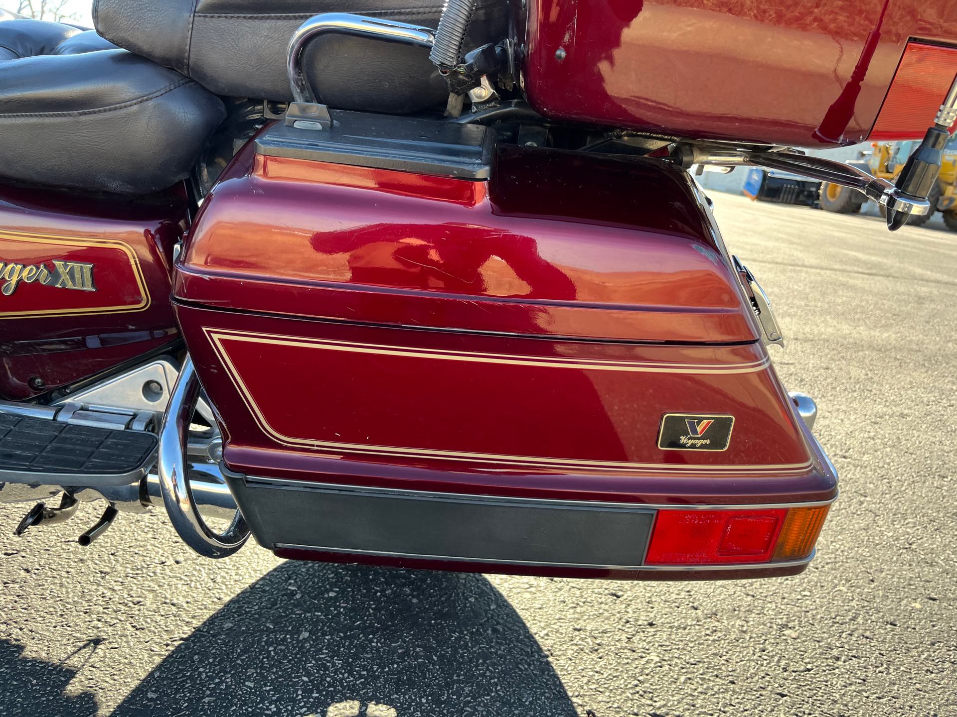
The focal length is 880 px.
Determine whether the amber turn signal lens seen at (800, 533) is positioned farther from the camera than the spot at pixel (176, 204).
No.
Determine whether the spot at pixel (449, 610) is positioned farther from the camera than the voyager emblem badge seen at (695, 432).
Yes.
How far off is the red reflector lens seen at (714, 537) from whoever took this picture? (Unit: mm)
Approximately 867 millimetres.
The amber turn signal lens seen at (800, 533) to the red reflector lens seen at (714, 537), how far? (Unit: mm)
91 millimetres
So how far is the spot at pixel (176, 204) from the voyager emblem badge seen at (695, 432)? (Unit: mm)
The distance is about 662 millimetres.
i need the depth for the spot at pixel (703, 467)
(Unit: mm)
That's 850 millimetres.
480 millimetres: is the spot at pixel (589, 553) farther than that from the camera?
Yes.
